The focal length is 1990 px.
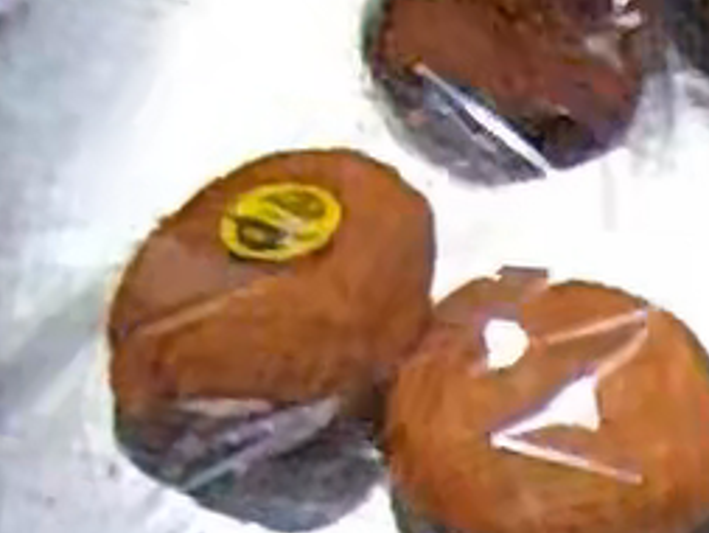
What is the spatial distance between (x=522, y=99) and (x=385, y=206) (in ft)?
0.30

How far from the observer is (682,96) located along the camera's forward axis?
2.110 feet

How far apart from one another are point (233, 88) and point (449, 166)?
80 millimetres

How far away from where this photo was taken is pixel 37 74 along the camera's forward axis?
2.246 ft

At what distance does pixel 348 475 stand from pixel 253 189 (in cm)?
8.9

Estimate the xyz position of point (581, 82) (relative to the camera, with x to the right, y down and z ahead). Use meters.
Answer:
(0.073, -0.059, 0.650)

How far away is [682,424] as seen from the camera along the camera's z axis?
567 millimetres

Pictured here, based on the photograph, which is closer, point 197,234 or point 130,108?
point 197,234

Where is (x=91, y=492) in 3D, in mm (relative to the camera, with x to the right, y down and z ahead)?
(-80, 68, 598)

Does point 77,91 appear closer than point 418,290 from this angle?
No

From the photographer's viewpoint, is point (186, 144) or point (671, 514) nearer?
point (671, 514)

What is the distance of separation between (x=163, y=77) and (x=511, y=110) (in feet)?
0.39

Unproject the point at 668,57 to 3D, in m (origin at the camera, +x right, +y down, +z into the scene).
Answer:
(0.100, -0.066, 0.641)

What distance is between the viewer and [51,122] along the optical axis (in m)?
0.67

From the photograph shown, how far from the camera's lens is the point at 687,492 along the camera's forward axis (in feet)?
1.85

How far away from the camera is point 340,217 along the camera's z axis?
58.1cm

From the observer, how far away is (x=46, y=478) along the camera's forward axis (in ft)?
1.98

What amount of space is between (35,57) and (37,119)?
27mm

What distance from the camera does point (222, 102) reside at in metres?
0.67

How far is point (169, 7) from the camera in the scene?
70.1cm

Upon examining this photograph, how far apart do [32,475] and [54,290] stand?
6.5 cm
